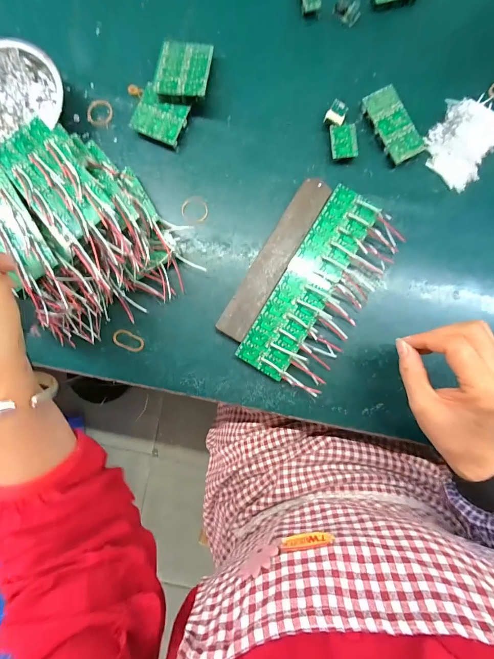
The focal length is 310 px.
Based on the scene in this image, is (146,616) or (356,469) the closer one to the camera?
(146,616)

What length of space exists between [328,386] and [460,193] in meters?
0.276

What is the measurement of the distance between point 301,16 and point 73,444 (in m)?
0.527

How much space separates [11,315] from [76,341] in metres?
0.162

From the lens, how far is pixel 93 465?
0.940 ft

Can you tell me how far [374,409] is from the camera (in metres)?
0.344

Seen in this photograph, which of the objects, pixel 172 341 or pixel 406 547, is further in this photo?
pixel 172 341

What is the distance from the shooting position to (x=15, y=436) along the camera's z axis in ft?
0.690

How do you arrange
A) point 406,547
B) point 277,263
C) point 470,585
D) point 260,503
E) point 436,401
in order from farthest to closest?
1. point 260,503
2. point 277,263
3. point 436,401
4. point 406,547
5. point 470,585

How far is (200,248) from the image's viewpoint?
357 mm

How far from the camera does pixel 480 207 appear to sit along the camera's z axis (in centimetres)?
35.8

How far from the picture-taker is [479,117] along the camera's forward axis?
0.346 m

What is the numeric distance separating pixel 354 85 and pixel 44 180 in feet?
1.185

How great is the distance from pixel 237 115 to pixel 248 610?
0.469m

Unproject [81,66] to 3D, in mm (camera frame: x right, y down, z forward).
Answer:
(-198, -316, 366)

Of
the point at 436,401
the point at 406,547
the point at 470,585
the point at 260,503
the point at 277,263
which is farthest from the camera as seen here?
the point at 260,503

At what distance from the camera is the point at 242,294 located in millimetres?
338

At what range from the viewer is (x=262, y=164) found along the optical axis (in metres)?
0.361

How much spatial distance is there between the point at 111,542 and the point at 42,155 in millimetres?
350

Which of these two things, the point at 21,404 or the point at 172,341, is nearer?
the point at 21,404

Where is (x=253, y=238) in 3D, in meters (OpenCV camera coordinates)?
(0.008, -0.106, 0.356)

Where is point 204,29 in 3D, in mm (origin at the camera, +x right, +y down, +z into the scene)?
(-50, -352, 359)

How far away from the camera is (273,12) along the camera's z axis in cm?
35.8
